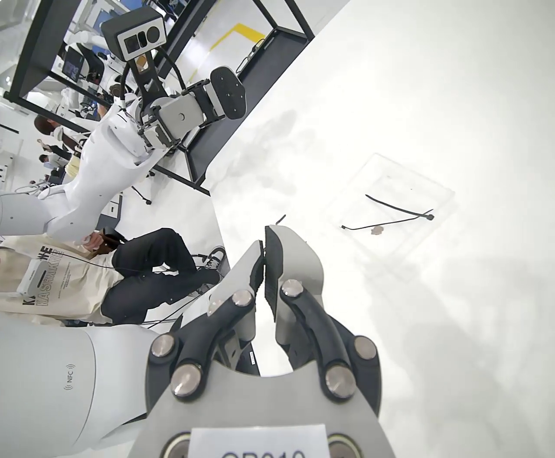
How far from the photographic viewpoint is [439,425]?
0.533 ft

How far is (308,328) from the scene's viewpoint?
6.9 centimetres

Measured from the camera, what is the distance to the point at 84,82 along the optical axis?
5.414 ft

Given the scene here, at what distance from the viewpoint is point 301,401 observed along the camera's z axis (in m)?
0.055

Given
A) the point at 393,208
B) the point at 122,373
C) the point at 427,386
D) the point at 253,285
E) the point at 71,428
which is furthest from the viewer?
the point at 122,373

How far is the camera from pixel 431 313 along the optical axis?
0.632 ft

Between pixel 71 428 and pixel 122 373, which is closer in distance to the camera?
pixel 71 428

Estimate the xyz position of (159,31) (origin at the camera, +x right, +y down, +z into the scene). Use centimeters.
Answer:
(-13.3, -23.8, 24.1)

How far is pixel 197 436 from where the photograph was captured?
0.048 m

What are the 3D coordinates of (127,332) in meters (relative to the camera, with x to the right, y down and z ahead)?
(-0.286, 0.222, 0.419)

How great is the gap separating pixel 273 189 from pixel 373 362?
33.9 cm

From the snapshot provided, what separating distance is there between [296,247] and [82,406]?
1.473 feet

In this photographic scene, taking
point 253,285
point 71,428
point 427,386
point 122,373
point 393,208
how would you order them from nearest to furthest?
1. point 253,285
2. point 427,386
3. point 393,208
4. point 71,428
5. point 122,373

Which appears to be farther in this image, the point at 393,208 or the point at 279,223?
the point at 279,223

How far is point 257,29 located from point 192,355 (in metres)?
2.871

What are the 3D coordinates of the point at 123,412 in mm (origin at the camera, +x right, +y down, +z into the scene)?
(-245, 323, 335)

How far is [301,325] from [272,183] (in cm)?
33.5

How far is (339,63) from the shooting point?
0.360 metres

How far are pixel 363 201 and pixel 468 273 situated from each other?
0.131 metres

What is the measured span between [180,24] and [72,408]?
4.008 ft

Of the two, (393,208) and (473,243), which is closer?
(473,243)

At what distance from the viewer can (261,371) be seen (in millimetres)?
296

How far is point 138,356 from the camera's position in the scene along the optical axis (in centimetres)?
39.8
